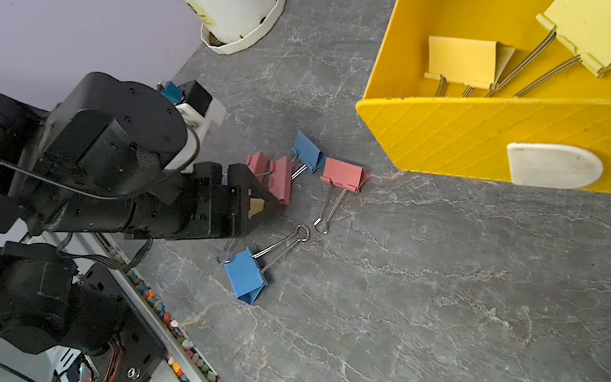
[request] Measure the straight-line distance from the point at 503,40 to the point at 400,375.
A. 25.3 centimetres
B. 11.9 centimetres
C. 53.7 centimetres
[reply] A.
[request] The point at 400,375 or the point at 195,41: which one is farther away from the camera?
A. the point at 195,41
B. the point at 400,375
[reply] A.
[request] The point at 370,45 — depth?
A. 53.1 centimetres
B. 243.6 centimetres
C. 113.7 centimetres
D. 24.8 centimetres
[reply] A.
